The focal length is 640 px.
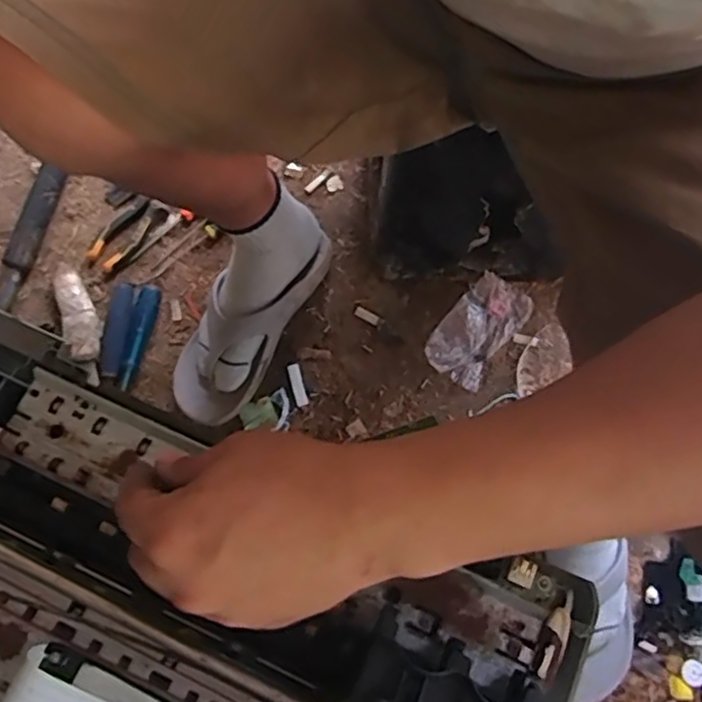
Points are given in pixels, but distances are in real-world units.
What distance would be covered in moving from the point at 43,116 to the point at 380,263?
47.2cm

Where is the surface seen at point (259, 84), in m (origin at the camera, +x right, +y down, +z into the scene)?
(-0.053, -0.155, 0.372)

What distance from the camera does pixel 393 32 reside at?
1.297ft

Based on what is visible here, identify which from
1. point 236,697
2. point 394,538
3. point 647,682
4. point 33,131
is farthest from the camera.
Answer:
point 647,682

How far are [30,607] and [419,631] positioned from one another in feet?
0.640

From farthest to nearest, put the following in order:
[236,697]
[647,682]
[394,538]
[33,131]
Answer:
[647,682] > [33,131] > [236,697] > [394,538]

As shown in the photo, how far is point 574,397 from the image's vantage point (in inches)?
9.59

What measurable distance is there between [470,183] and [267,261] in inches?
11.37

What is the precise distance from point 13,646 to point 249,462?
0.169 meters

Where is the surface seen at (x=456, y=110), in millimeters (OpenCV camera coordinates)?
(79, -180, 477)

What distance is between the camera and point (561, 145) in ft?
1.214

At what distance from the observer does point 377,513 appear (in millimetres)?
235

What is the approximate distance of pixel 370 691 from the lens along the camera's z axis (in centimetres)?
27.5

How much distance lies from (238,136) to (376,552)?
0.869 feet

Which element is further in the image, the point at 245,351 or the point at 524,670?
the point at 245,351

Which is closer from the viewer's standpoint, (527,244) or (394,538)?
(394,538)

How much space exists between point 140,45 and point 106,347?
519 mm

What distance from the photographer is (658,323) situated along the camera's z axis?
25.4cm

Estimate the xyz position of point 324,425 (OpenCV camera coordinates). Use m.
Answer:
(-0.032, 0.091, 0.778)

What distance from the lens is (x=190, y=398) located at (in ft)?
2.450

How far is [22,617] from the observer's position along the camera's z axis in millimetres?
316

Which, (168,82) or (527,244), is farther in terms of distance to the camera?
(527,244)

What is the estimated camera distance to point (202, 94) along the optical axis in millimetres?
348
